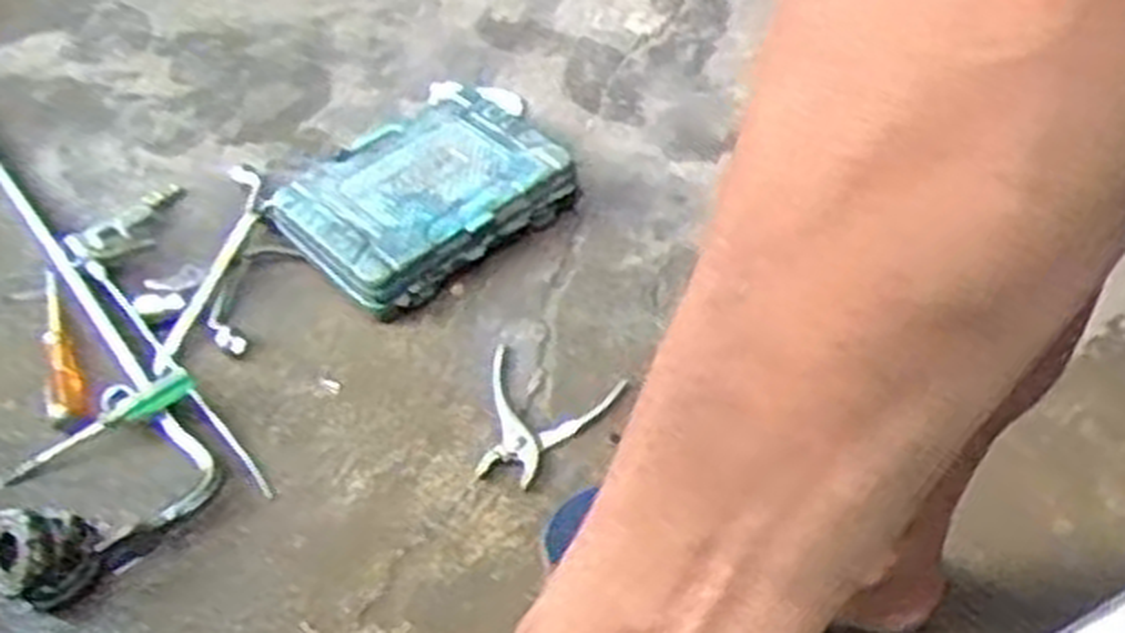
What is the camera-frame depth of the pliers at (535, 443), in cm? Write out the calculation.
Opposite edges: (494, 349), (628, 387)
True size across the view: about 11.3 cm
Apparent size = sqrt((628 - 494)^2 + (387 - 349)^2) = 139 px
Focal length: about 1180 px
Depth = focal length * true size / apparent size = 1180 * 11.3 / 139 = 95.9 cm
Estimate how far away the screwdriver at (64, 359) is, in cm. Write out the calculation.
Opposite edges: (54, 273), (61, 427)
True size across the view: about 13.6 cm
Apparent size = sqrt((61 - 54)^2 + (427 - 273)^2) = 154 px
Depth = focal length * true size / apparent size = 1180 * 13.6 / 154 = 104.2 cm
